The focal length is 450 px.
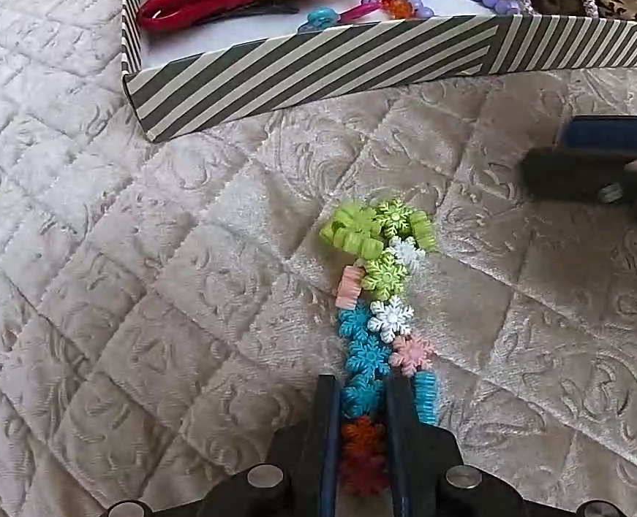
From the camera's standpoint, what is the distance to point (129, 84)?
0.413 feet

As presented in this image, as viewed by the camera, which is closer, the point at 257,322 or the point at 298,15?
the point at 257,322

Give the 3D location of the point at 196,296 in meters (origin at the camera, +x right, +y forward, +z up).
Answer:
(-0.035, 0.124, -0.010)

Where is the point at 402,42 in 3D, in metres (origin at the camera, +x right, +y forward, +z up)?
(0.028, 0.143, 0.076)

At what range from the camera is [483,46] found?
153 mm

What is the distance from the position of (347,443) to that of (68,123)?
16.4cm

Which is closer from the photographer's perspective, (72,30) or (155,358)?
(155,358)

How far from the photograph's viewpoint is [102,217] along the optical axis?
0.139 m

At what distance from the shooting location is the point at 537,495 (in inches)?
3.74

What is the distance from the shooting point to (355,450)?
0.327 feet

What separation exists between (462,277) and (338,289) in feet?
0.119

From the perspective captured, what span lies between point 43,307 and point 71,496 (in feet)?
0.191

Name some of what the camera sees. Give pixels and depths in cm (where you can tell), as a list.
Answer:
- multicoloured snowflake-bead bracelet [382,275]
- quilted cushion [36,283]: 12.8 cm
- striped tray [365,63]: 14.9 cm

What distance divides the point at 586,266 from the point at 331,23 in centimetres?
13.6

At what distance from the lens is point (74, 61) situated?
18.6cm

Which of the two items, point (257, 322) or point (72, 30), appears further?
point (72, 30)

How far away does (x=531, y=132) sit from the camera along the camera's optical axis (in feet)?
0.512

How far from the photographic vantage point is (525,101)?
0.165 meters
